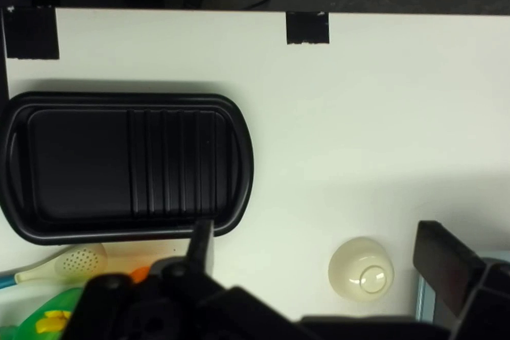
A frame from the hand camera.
Is the cream upside-down bowl seen at (361, 268) or the black tray seen at (79, 163) wider in reality?
Answer:
The black tray
Given the cream upside-down bowl seen at (361, 268), is the black tray seen at (79, 163) down or up from it in the picture?
Answer:
Up
Compared to the cream upside-down bowl seen at (361, 268), does the black tray seen at (79, 163) lie to the left or the right in this wrist-camera image?
Answer:
Left
